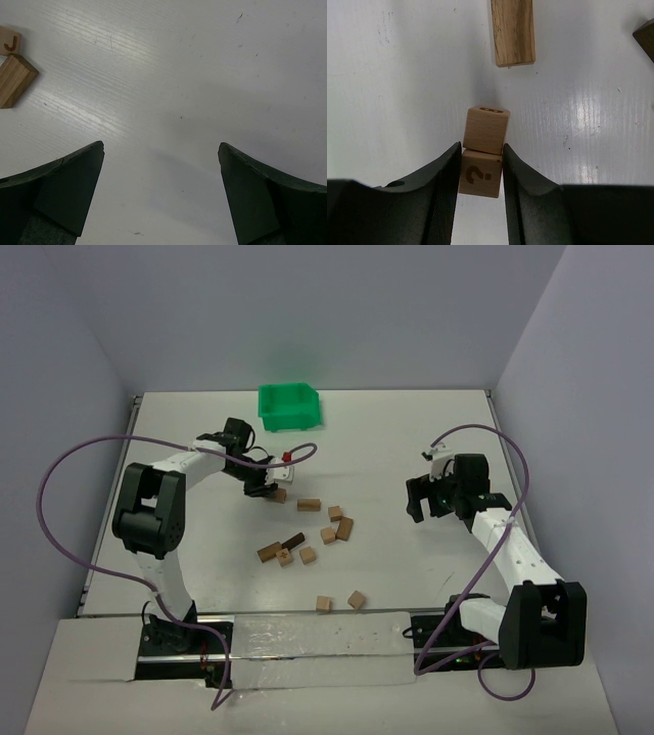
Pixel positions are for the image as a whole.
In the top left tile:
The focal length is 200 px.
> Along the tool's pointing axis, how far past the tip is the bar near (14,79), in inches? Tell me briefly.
The bar near (14,79) lies ahead of the gripper tips, along the gripper axis, by 3.8in.
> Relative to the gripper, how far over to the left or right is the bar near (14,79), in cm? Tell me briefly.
The arm's lateral step to align the jaws with the bar near (14,79) is 16.7cm left.
